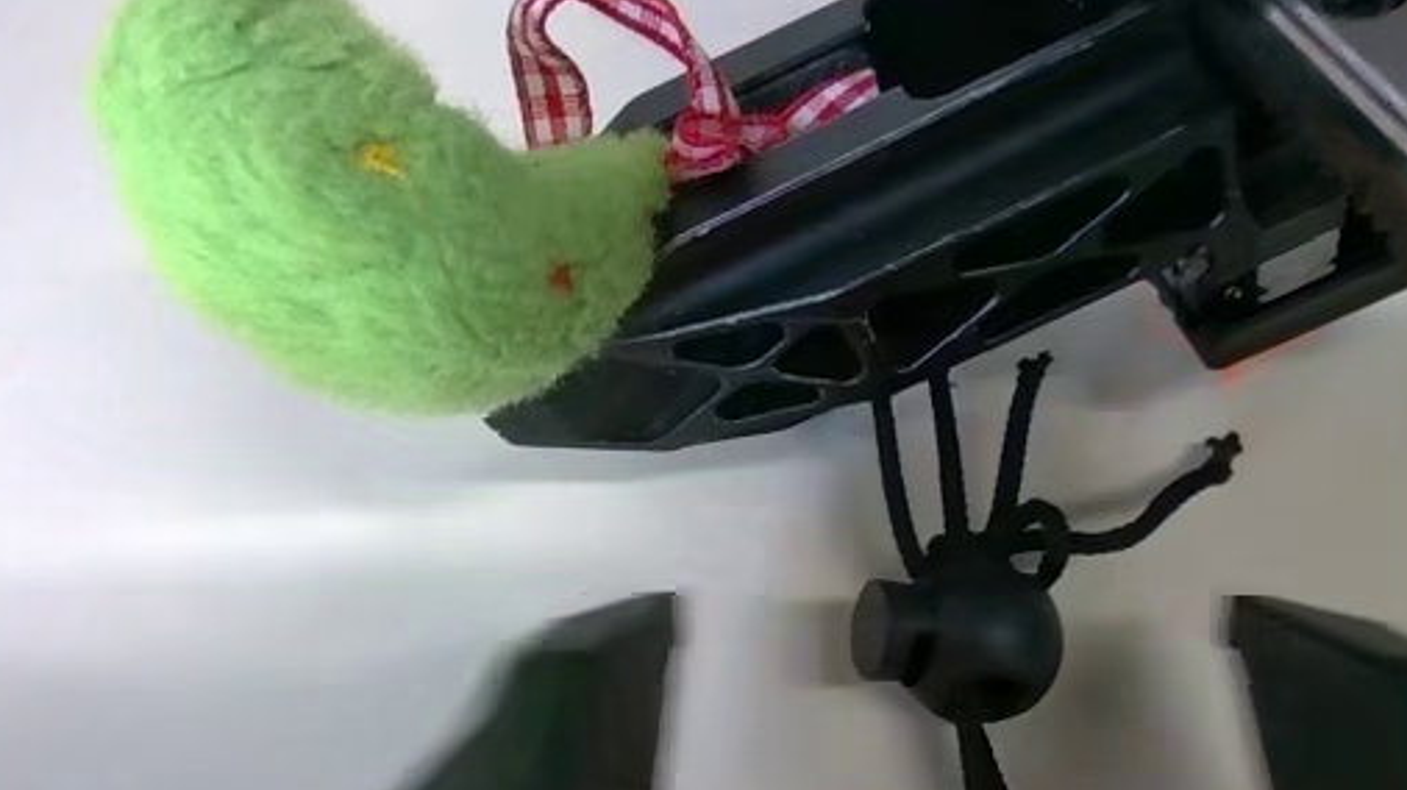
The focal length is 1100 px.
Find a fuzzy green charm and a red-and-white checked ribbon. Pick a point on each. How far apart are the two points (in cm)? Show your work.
Fuzzy green charm: at (412, 265), depth ≈ 8.2 cm
Red-and-white checked ribbon: at (716, 134), depth ≈ 10.1 cm
Gap in the image plane ≈ 2.6 cm
Depth gap = 10.1 − 8.2 = 1.9 cm
Total distance = √(gap in the image plane² + depth gap²) = √(2.6² + 1.9²) = 3.2 cm
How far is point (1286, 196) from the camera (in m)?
0.104
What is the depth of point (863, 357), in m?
0.109
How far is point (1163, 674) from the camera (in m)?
0.117
